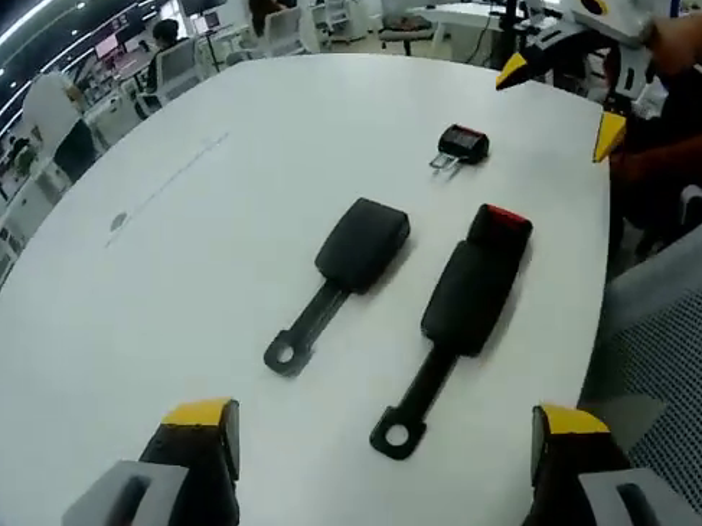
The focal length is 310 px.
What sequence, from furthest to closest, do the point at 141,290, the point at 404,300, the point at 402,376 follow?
the point at 141,290 → the point at 404,300 → the point at 402,376

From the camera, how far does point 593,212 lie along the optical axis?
0.798 feet

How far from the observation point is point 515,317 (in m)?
0.198

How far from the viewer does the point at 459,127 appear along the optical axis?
0.320 m

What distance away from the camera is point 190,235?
0.304 m

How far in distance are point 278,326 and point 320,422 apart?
0.262 ft

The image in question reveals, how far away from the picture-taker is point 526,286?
0.211 meters

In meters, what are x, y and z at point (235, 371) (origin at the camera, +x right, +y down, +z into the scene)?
(-0.087, 0.080, 0.206)

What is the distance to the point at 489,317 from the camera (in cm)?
18.5

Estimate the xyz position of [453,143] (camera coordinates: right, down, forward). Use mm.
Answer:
(113, -135, 311)

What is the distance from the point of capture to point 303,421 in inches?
7.03

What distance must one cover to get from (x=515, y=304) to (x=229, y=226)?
276 millimetres

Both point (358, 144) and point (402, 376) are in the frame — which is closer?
point (402, 376)

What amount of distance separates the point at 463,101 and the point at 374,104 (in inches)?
5.58

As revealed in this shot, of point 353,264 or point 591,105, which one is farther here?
point 591,105

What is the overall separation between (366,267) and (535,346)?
0.138 meters

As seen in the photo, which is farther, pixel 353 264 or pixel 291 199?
pixel 291 199

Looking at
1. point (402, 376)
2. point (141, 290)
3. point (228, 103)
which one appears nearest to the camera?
point (402, 376)

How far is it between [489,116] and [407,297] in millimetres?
322

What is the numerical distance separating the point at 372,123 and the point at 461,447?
1.267 feet

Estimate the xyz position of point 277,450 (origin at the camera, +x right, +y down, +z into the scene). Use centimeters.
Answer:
(-5.1, 12.1, 16.8)

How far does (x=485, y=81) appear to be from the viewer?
1.508 ft

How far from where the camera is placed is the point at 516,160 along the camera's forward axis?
305mm
